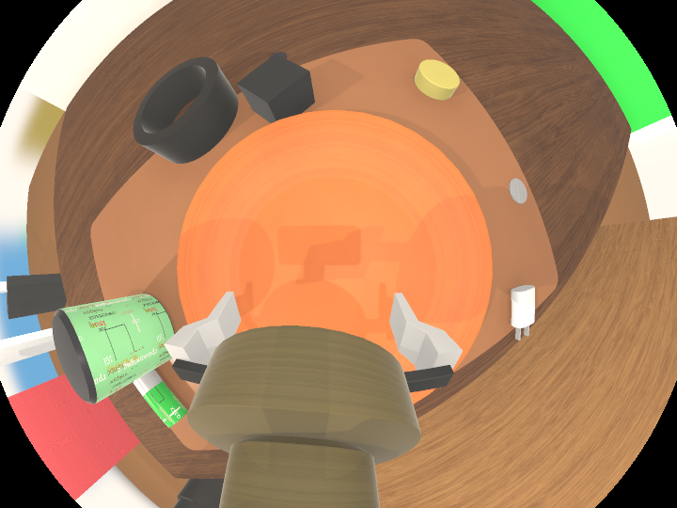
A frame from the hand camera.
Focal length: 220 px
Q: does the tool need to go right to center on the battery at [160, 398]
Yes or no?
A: no
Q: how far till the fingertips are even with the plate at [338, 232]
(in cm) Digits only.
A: 5.2
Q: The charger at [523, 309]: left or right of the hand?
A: right
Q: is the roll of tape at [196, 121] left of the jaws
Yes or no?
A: yes
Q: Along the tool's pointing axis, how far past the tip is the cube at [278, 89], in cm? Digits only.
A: 6.4
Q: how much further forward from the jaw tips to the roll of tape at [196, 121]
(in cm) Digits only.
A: 6.2
